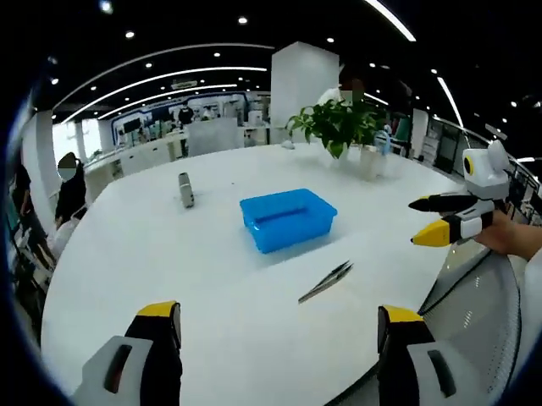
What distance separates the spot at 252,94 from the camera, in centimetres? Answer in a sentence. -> The camera sees the spot at 252,94 at a depth of 431.5 centimetres.
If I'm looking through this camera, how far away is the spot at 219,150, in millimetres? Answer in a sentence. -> The estimated depth of the spot at 219,150 from the camera is 1477 millimetres.
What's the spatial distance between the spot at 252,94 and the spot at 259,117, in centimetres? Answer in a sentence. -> As the crow flies, the spot at 252,94 to the spot at 259,117 is 220.9 centimetres.
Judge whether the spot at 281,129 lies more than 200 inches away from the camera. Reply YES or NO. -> NO.
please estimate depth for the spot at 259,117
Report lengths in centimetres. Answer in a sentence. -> Along the camera's viewing axis, the spot at 259,117 is 302.3 centimetres out.
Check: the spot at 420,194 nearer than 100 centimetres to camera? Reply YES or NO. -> YES.
